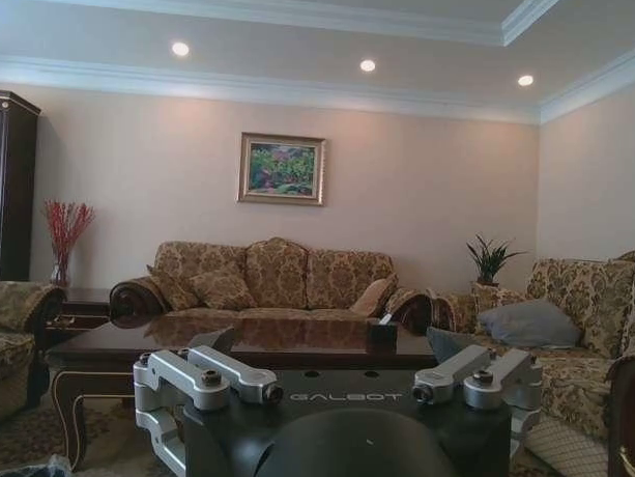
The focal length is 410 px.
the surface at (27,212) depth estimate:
3404 mm
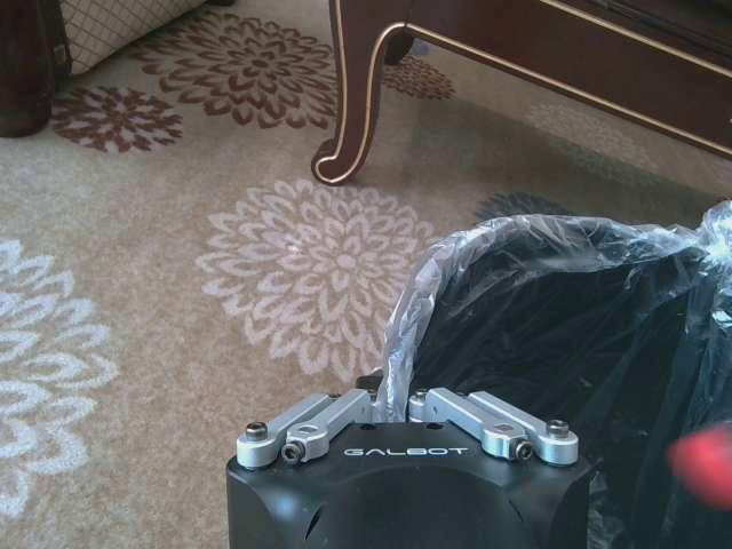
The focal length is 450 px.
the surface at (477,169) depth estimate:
1073 mm
